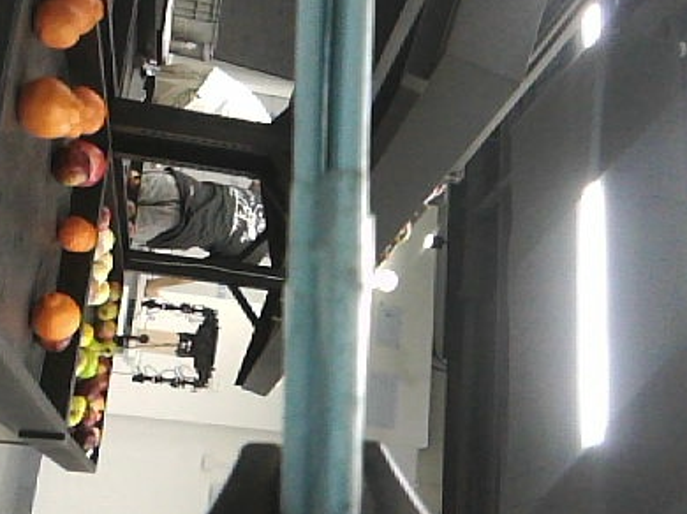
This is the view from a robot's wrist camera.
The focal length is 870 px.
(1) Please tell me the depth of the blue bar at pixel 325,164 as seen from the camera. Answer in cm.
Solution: 9.6 cm
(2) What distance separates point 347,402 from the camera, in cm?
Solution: 9.4 cm
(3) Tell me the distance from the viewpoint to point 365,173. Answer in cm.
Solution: 9.8 cm
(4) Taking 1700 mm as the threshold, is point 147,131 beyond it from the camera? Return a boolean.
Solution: true
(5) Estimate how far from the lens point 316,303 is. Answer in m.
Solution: 0.093 m
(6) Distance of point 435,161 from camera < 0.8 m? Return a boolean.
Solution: false
